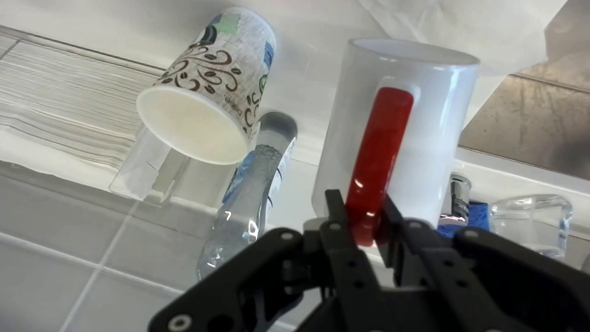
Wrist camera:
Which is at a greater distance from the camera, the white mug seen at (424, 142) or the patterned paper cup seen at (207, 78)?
The patterned paper cup.
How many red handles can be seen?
One red handle
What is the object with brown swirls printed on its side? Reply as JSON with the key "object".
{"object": "paper cup"}
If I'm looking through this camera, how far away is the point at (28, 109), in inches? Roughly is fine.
14 inches.
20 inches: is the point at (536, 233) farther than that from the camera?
No.
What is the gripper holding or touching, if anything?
The gripper is holding a white mug by its red handle.
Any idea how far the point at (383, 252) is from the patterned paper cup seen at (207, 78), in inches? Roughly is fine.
6 inches.
